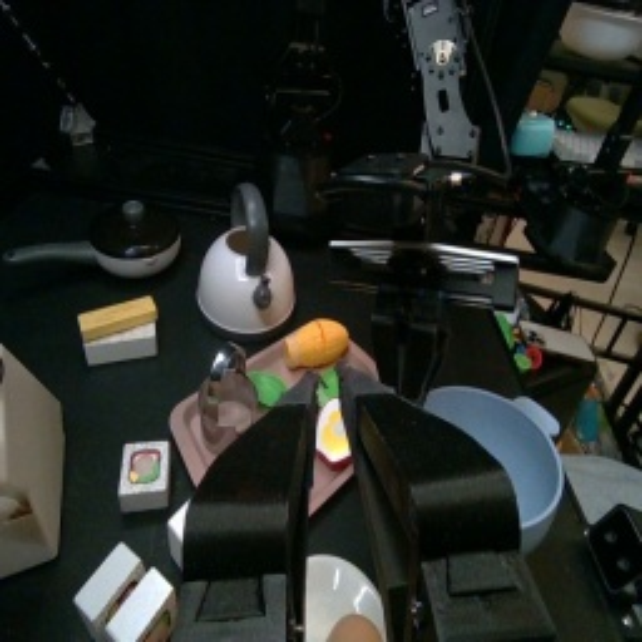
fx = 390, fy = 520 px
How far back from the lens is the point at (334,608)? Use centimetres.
The camera is 32.0 centimetres from the point at (334,608).
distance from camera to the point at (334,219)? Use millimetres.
692 millimetres, roughly.
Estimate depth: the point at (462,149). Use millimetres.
About 345 millimetres from the camera.
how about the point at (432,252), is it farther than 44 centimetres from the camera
no
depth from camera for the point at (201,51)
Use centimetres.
It's roughly 72.5 centimetres from the lens.
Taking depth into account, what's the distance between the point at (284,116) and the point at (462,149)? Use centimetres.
Close to 35.6 centimetres.
